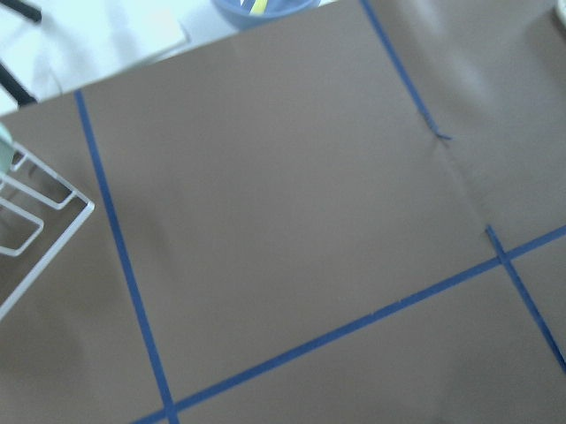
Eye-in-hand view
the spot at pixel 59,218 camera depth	18.6 inches
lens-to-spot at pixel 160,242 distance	18.6 inches
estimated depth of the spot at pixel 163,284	18.1 inches
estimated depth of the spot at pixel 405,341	17.5 inches
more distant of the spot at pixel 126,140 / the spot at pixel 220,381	The spot at pixel 126,140
